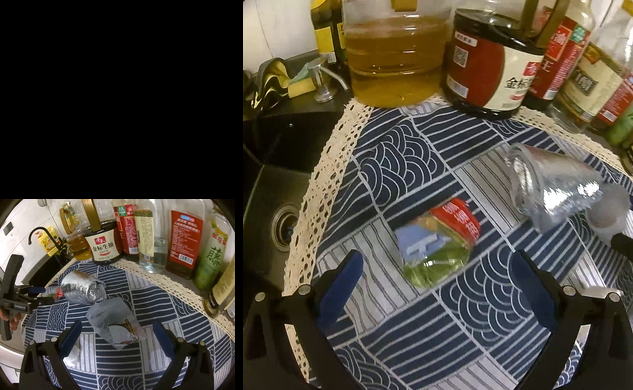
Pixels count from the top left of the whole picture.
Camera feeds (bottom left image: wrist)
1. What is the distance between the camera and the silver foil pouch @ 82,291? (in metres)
About 0.137 metres.
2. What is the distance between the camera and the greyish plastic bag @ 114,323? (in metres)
About 0.103 metres.
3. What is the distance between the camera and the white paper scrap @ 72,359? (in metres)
About 0.122 metres.
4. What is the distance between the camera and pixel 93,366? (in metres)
About 0.112 metres.
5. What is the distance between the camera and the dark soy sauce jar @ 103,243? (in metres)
About 0.183 metres.
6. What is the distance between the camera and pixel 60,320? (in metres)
About 0.175 metres.
